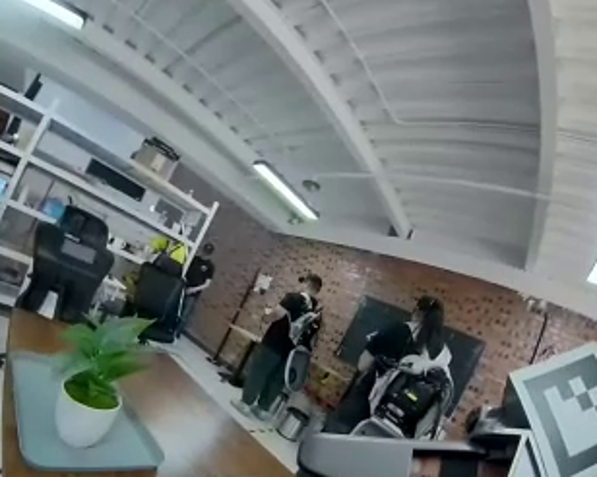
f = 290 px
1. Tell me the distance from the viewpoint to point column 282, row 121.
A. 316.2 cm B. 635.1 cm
A.
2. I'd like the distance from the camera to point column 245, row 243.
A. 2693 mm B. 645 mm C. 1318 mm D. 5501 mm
D.
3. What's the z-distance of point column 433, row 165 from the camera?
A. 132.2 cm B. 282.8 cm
B.
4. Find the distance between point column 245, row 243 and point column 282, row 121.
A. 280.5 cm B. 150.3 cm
A.
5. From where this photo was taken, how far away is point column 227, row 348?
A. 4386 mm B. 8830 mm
A.
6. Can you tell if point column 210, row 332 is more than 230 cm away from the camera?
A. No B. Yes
B.
